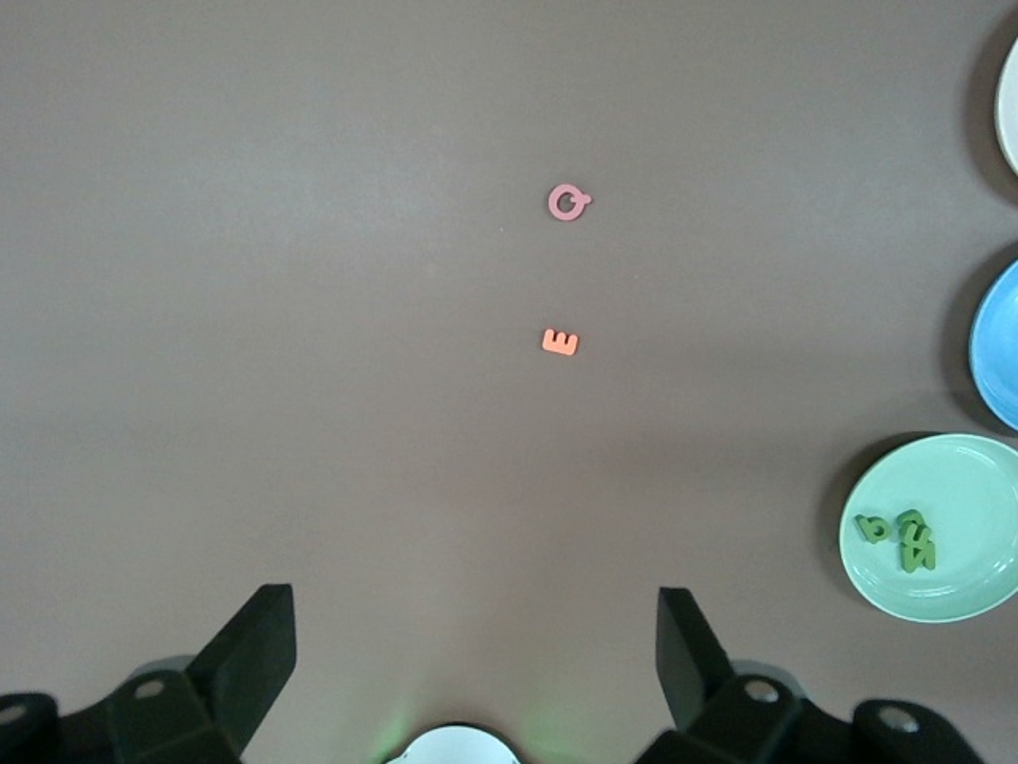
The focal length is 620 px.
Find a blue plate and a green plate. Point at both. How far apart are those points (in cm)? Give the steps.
Blue plate: at (994, 327), depth ≈ 57.4 cm
Green plate: at (959, 478), depth ≈ 60.8 cm
Gap in the image plane ≈ 14.7 cm
Depth gap = 60.8 − 57.4 = 3.4 cm
Total distance = √(gap in the image plane² + depth gap²) = √(14.7² + 3.4²) = 15.1 cm
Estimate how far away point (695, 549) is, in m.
0.645
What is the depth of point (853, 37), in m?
0.539
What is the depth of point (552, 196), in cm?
57.5
